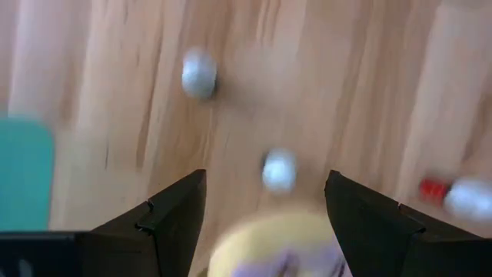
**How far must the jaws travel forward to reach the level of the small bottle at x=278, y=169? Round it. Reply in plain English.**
Something like 2 centimetres.

